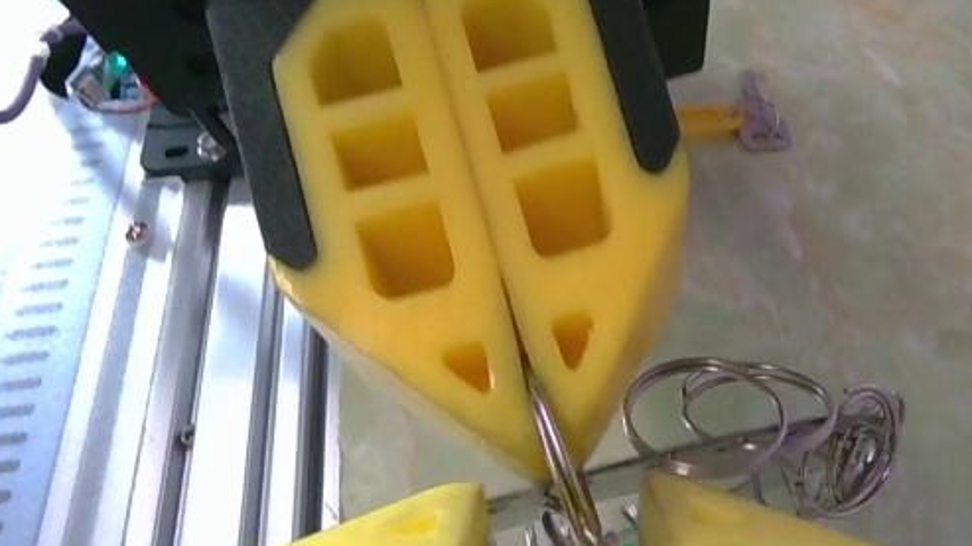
1. Would moving the gripper to the right take it toward the yellow-headed key at pixel <718, 123>?
A) No
B) Yes
B
2. Horizontally in the image, which side of the metal rail at pixel <209, 334> is the gripper on?
A) right
B) left
A
3. With respect to the image's vertical axis, is the metal rail at pixel <209, 334> displaced down or up from the yellow-headed key at pixel <718, 123>?
A) down
B) up
A
